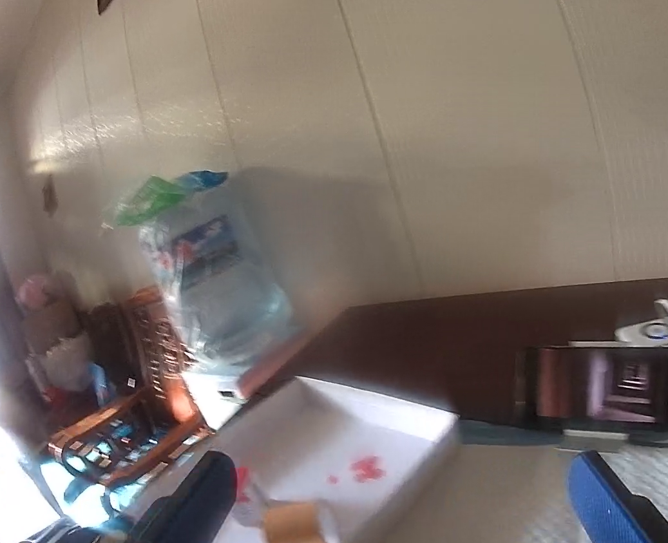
viewer distance to the spot at (173, 334) (centimeters):
127.1
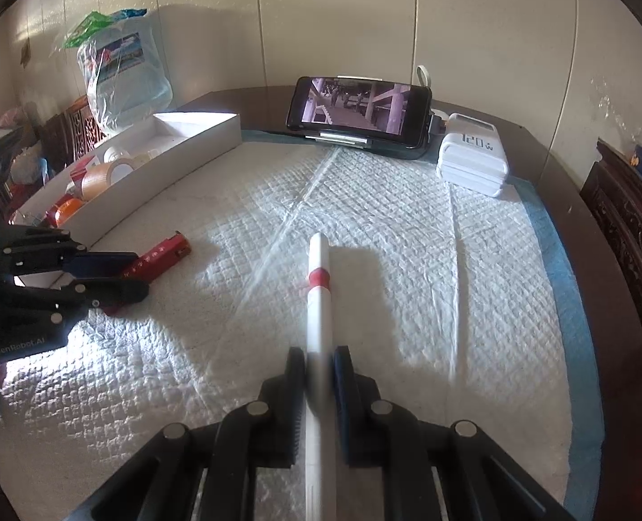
viewer distance to the spot at (194, 239) (centimeters):
19.0
